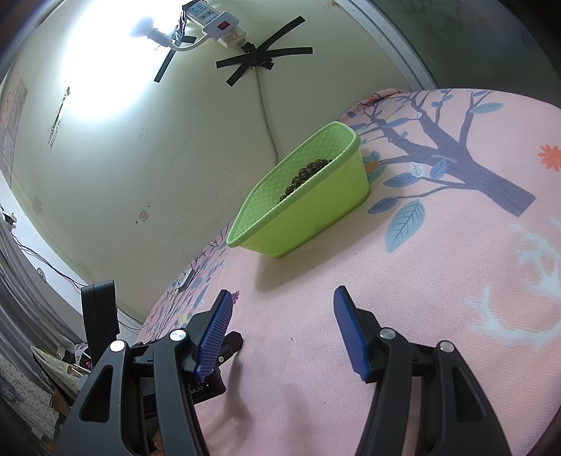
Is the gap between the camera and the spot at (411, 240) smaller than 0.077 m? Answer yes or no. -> no
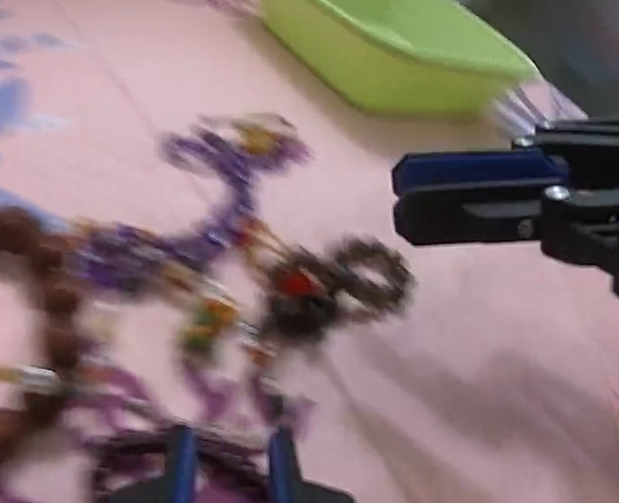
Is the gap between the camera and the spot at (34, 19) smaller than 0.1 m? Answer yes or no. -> no
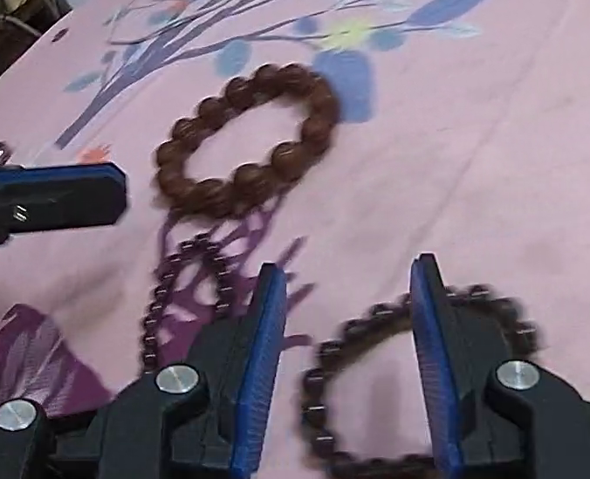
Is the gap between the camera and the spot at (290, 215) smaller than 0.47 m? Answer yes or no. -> yes
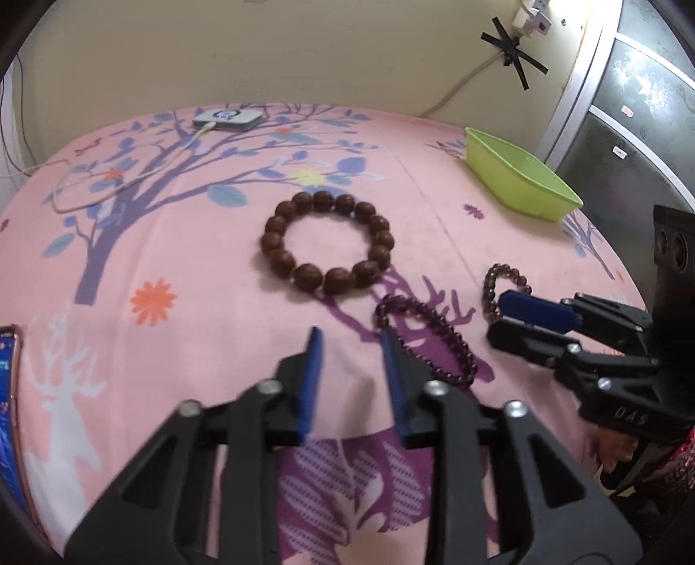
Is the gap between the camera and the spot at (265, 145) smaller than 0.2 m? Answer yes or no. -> no
